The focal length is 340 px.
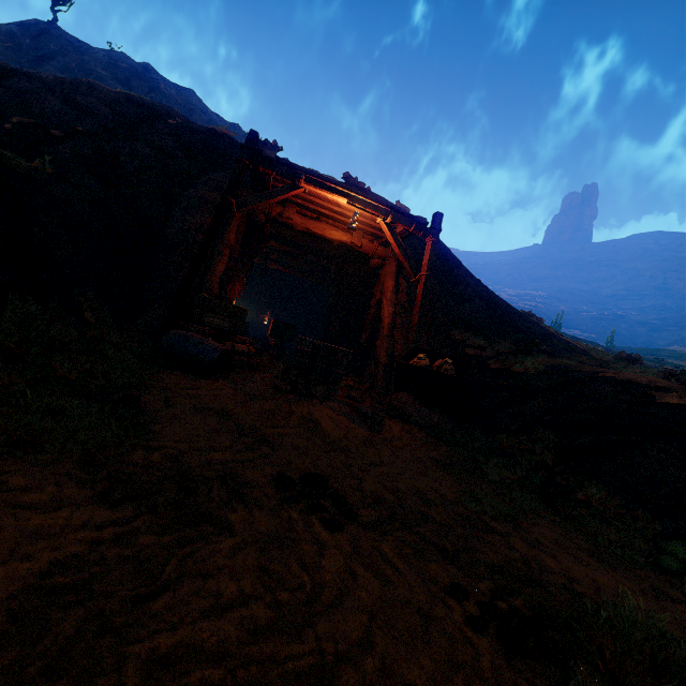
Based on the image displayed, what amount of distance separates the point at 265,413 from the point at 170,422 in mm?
1622

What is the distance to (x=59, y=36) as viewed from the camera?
28.6m

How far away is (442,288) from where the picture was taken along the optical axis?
38.7 feet

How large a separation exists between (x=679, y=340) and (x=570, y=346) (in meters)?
88.1

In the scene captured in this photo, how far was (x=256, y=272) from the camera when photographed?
20891mm

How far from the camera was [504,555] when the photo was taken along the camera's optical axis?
2.79 metres

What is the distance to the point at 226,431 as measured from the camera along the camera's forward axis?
3910 millimetres

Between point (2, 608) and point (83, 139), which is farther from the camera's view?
point (83, 139)

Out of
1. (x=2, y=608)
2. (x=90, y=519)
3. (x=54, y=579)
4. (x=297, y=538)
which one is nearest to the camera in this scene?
(x=2, y=608)

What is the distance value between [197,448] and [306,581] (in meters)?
1.83

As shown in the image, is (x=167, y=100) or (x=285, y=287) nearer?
(x=285, y=287)

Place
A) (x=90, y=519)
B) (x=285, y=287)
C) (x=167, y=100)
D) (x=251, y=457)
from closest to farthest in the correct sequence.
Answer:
(x=90, y=519)
(x=251, y=457)
(x=285, y=287)
(x=167, y=100)

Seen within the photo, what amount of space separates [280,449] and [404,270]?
334 inches

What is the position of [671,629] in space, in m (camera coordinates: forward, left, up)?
(2.37, -2.27, -1.98)

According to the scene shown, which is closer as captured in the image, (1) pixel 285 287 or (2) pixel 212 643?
(2) pixel 212 643

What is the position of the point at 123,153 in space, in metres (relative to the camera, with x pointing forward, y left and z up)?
(9.20, 5.88, 5.07)

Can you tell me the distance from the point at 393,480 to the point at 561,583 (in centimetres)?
169

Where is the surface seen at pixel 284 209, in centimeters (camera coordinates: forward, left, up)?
(968, 165, 377)

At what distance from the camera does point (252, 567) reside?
5.94 feet

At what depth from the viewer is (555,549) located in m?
3.20

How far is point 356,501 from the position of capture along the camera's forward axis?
304cm

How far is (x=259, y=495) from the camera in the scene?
2596 mm

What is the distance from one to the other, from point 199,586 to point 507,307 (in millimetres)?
13410
